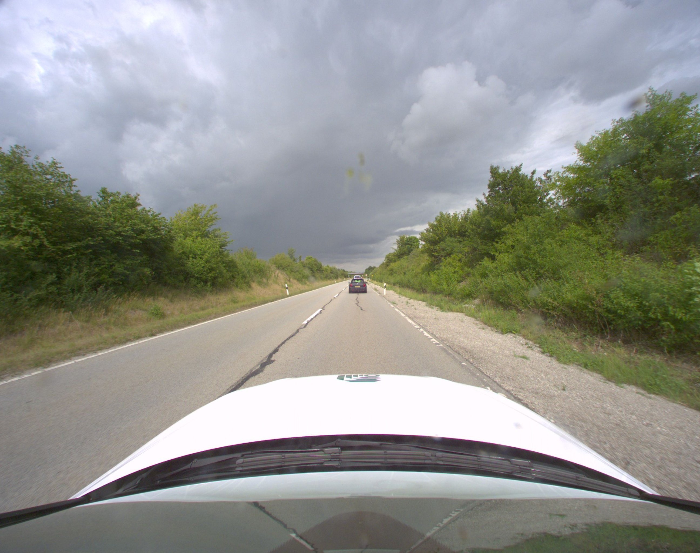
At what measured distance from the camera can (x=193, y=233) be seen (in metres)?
18.7

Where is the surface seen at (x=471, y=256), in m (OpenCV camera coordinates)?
(8.78, -1.40, 19.75)

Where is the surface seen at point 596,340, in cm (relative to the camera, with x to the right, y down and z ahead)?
(538, 145, 584)

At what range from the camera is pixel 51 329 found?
25.6ft

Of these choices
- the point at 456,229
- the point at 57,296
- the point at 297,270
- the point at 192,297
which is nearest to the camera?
the point at 57,296

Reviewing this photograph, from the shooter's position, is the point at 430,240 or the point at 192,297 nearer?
the point at 192,297

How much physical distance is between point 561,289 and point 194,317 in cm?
1296

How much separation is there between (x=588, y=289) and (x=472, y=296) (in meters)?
7.58

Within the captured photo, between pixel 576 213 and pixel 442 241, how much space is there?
12.7m

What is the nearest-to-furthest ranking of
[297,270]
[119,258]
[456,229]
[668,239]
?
[668,239] → [119,258] → [456,229] → [297,270]

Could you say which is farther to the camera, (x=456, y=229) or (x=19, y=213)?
(x=456, y=229)

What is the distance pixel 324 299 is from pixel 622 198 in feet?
49.8

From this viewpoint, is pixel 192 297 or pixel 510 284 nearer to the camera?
pixel 510 284

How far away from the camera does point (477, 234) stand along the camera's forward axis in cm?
1635

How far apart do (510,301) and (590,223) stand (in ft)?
13.7

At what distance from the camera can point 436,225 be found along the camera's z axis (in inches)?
931

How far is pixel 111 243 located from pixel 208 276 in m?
6.27

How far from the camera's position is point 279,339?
21.3ft

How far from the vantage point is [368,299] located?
18283 mm

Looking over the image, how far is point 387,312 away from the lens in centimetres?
1106

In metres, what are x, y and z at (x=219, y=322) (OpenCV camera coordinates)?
(-4.89, 1.69, 9.46)

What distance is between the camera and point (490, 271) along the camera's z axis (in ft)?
44.1

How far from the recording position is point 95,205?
1080 cm
